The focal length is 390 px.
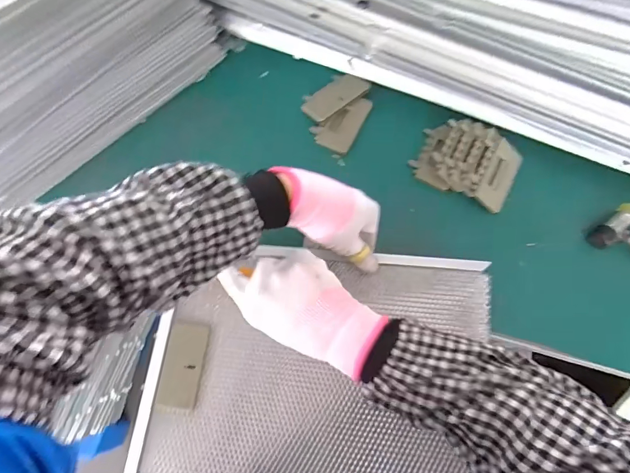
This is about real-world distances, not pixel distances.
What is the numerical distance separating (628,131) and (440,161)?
0.21m

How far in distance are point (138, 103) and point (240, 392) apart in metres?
0.38

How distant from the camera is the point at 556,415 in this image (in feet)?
0.90

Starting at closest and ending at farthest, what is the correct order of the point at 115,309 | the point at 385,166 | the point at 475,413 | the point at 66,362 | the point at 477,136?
the point at 66,362 → the point at 115,309 → the point at 475,413 → the point at 477,136 → the point at 385,166

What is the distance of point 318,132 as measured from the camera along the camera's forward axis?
1.669ft

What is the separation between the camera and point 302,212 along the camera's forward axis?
0.33 m

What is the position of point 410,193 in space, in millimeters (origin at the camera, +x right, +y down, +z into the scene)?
(129, -58, 534)

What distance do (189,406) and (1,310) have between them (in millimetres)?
245

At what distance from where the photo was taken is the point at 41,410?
201 millimetres

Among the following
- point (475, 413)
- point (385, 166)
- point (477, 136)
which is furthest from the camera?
point (385, 166)

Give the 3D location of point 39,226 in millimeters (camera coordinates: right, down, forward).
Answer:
(-161, -6, 229)

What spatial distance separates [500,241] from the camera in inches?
21.68

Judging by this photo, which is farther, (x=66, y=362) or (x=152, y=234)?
(x=152, y=234)

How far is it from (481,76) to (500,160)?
107 millimetres

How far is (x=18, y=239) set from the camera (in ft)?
0.75

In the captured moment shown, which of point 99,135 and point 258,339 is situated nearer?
point 258,339

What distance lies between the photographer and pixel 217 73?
1.785ft

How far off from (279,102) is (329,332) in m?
0.34

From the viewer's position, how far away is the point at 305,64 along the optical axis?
545mm

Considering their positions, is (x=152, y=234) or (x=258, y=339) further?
(x=258, y=339)

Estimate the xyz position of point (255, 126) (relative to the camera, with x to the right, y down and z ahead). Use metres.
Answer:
(-0.082, -0.150, 0.537)

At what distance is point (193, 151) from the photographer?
52.0 centimetres

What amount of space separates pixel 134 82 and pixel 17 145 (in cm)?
14.7
